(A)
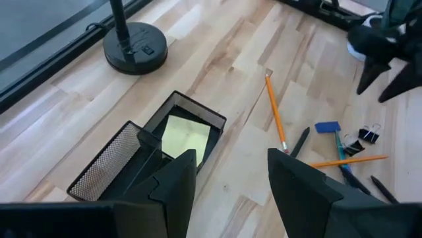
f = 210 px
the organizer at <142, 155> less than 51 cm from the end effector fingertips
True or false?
true
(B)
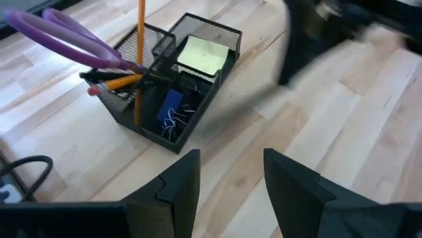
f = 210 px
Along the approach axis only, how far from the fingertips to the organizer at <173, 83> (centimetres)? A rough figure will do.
around 20 cm
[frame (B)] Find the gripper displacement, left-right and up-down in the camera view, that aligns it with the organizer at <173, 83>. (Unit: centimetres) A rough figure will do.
7 cm left, then 0 cm up
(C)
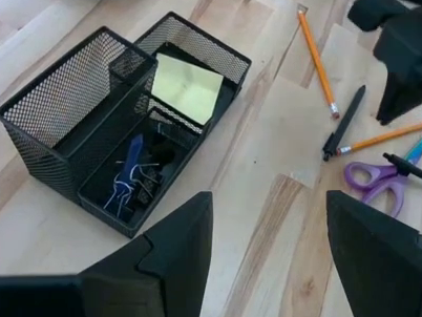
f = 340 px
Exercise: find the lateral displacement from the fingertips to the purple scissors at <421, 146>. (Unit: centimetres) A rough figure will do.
20 cm right
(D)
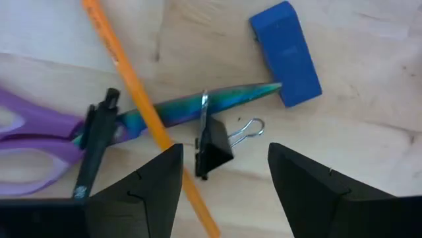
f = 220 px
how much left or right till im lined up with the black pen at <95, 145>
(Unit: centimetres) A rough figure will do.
7 cm left
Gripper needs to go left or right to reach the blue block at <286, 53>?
right
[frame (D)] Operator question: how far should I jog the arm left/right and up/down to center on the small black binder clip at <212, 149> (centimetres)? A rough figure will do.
1 cm left, then 1 cm up
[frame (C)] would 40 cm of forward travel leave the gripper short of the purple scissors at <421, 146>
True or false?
false
